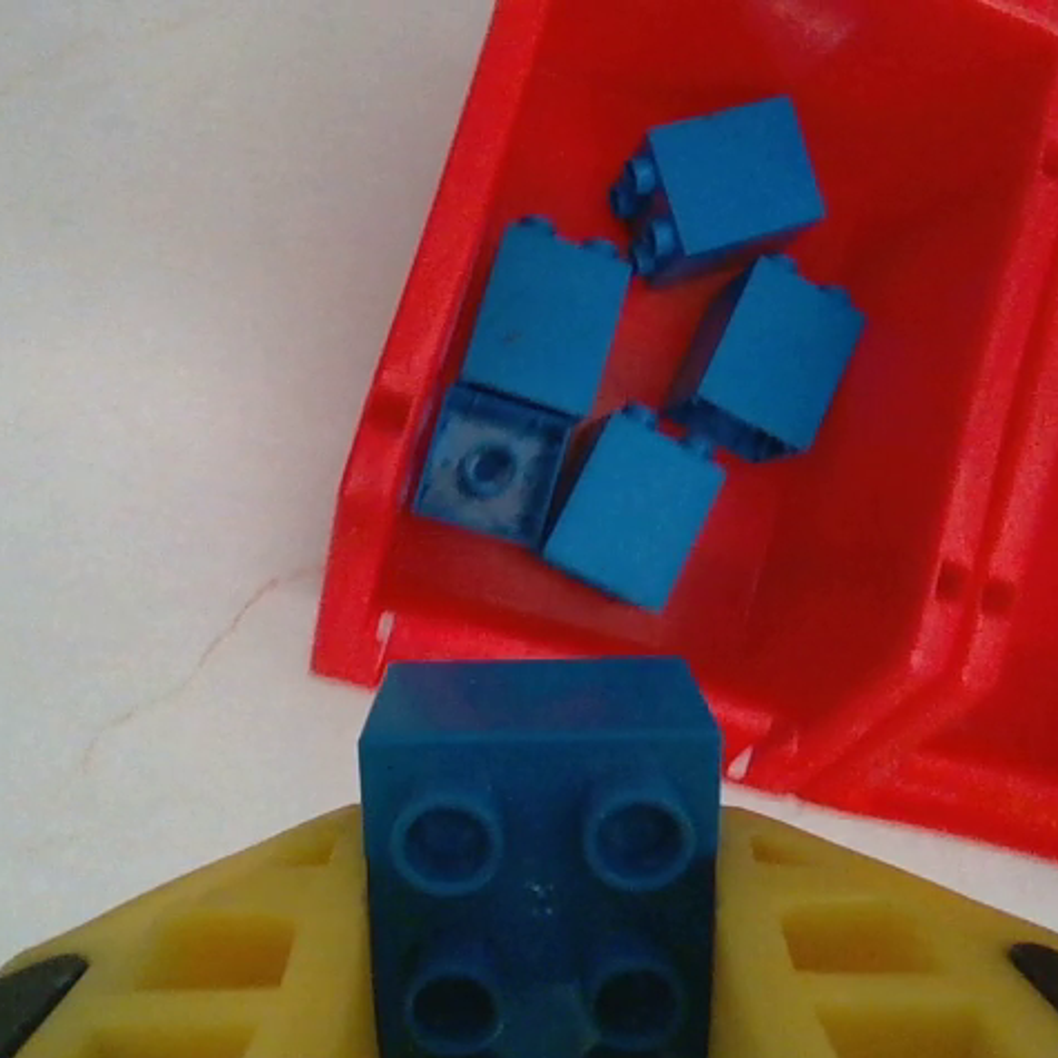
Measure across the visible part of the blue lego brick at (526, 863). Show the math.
Actual span: about 3.0 cm
Opposite edges: (368, 863), (713, 863)
Span in pixels = 713 - 368 = 345 px
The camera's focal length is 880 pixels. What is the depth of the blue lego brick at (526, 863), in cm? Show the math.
Distance from the camera = focal length * actual span / span in pixels = 880 * 3.0 / 345 = 7.7 cm
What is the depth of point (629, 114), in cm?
23.5
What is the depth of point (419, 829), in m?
0.076
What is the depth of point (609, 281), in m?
0.202
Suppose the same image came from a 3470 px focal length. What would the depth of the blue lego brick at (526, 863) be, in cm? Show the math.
Distance from the camera = focal length * actual span / span in pixels = 3470 * 3.0 / 345 = 30.2 cm
